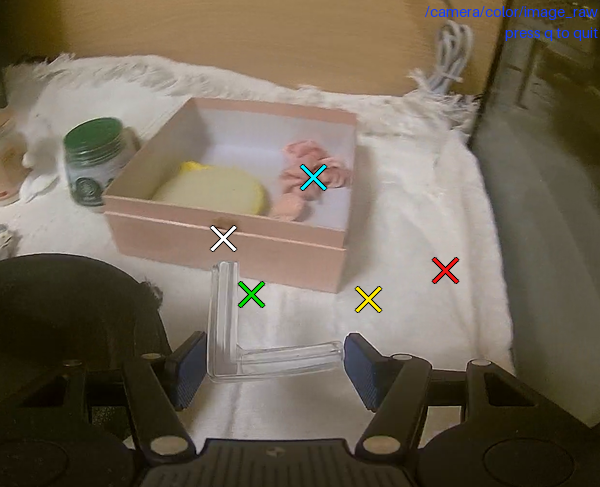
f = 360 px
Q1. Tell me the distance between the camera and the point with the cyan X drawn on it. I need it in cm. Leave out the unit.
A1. 36.6

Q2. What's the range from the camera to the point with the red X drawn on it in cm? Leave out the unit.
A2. 31.0

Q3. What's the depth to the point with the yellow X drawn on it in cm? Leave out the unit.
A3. 29.2

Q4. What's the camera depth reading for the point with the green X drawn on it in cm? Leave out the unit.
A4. 28.6

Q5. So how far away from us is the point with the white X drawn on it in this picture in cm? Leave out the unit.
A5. 25.6

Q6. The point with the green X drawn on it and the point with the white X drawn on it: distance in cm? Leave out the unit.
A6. 5.7

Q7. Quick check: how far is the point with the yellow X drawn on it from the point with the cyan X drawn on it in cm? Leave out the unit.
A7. 14.3

